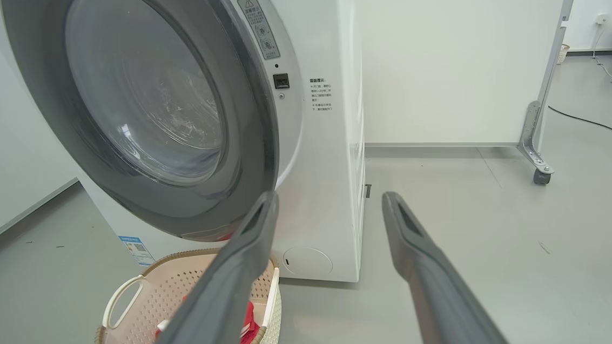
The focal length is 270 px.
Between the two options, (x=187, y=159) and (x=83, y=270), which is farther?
(x=83, y=270)

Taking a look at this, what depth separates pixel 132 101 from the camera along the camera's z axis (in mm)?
496

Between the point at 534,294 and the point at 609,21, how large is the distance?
3.293 metres

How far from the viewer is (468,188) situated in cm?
87.4

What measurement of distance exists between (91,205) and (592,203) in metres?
1.771

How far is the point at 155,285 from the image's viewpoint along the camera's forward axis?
0.540 m

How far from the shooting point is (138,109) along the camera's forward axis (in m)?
0.502

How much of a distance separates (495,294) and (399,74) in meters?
0.708

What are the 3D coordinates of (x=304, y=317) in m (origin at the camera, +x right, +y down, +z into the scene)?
(-0.005, 0.314, 0.556)

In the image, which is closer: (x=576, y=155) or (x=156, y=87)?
(x=156, y=87)

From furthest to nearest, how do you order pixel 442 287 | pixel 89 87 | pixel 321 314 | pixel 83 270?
pixel 83 270 > pixel 321 314 > pixel 89 87 > pixel 442 287

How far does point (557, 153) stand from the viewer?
3.235ft

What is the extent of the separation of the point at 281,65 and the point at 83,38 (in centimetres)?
31.4

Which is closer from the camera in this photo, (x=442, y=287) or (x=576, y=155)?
(x=442, y=287)

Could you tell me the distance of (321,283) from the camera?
0.624 metres

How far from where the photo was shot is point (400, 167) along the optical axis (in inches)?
41.41

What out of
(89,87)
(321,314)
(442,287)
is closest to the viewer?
(442,287)

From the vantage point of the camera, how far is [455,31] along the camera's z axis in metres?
0.804

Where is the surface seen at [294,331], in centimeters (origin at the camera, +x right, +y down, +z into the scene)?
(-2.5, 33.0, 53.1)

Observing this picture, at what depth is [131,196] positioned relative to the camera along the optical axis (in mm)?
517

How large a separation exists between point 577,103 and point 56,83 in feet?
6.957

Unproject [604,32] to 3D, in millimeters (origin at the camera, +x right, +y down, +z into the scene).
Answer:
(2756, -1301, 2275)

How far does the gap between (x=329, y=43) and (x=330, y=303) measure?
20.08 inches
